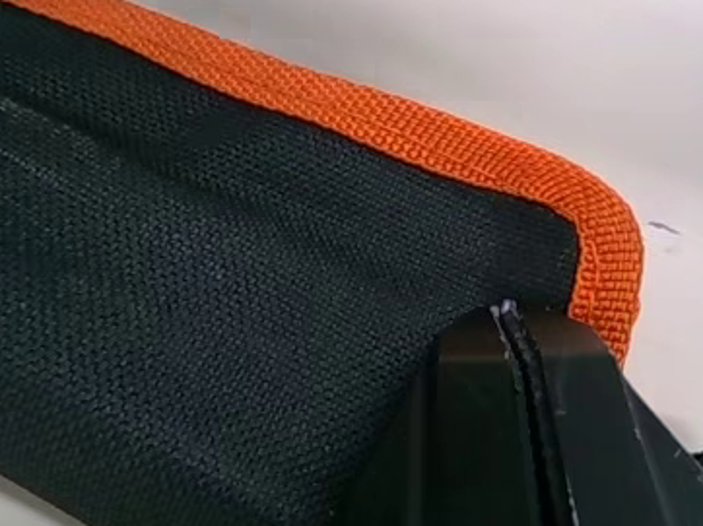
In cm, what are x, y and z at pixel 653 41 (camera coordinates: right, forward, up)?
(6.6, 16.1, 4.9)

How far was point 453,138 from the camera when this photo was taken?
0.114 metres

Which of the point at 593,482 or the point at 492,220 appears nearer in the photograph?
the point at 593,482

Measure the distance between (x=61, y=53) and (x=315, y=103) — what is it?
39mm

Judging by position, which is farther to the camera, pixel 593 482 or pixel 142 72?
pixel 142 72

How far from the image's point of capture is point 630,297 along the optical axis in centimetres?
10.1

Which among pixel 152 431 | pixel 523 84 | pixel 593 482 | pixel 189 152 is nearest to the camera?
pixel 593 482

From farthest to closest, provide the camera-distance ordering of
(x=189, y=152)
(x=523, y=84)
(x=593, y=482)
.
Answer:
1. (x=523, y=84)
2. (x=189, y=152)
3. (x=593, y=482)

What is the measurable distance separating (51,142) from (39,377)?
35 mm

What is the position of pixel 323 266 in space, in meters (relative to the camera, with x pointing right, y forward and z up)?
(-0.003, 0.101, 0.000)

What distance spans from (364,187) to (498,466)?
55mm

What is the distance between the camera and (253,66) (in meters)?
0.119

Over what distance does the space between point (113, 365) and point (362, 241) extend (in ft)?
0.114

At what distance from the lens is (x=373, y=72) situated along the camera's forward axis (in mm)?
141

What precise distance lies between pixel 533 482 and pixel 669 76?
0.121 m

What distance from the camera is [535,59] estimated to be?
152 millimetres

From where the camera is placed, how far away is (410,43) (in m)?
0.149

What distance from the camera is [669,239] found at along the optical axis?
12.4cm

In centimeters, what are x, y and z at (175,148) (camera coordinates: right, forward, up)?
(-2.4, 11.0, 1.6)

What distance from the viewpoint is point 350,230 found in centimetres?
10.5

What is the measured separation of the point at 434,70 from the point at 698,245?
5.8 centimetres

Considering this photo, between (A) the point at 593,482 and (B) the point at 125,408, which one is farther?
(B) the point at 125,408

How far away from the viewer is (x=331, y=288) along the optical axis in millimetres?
99
